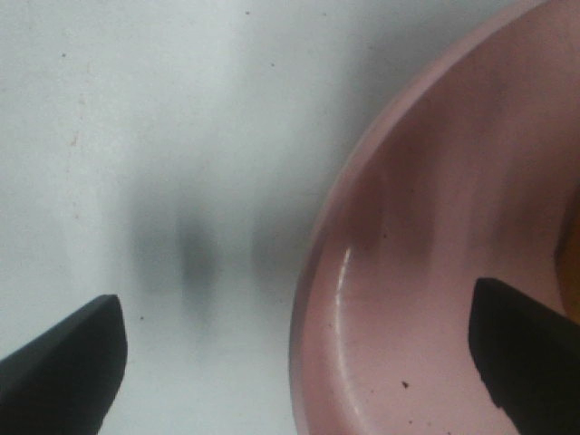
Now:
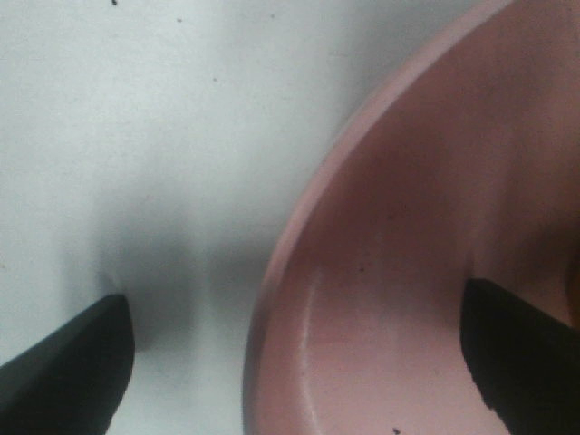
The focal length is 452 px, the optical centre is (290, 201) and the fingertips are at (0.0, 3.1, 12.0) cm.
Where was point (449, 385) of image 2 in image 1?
[450, 345]
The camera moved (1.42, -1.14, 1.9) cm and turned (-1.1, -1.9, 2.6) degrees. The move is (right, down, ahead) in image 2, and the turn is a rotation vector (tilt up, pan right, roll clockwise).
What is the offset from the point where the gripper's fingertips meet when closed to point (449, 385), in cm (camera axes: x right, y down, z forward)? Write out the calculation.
In image 1: (450, 345)
Lens distortion: small
With the camera's turn undone = (450, 345) rotated by (1.1, 1.9, -2.6) degrees = (472, 329)
Parallax in y = 329 - 385 = -56 px
Pixels from centre = 329 - 201 = 128 px
Depth = (focal length × move down - pixels from centre × move ahead) / parallax = (452 × (-1.14) - 128 × 1.9) / (-56) = (-515.28 - 243.2) / (-56) = -758.48 / (-56) = 13.5 cm
Right of the camera = (x - centre x) × depth / focal length = (449 - 290) × 13.5 / 452 = 4.7 cm
Down from the camera = (y - centre y) × depth / focal length = (385 - 201) × 13.5 / 452 = 5.5 cm
From the fingertips = (right, down, depth) - fingertips = (4.7, 5.5, 13.5) - (0.0, 3.1, 12.0) = (4.7, 2.4, 1.5) cm
Between the fingers? no
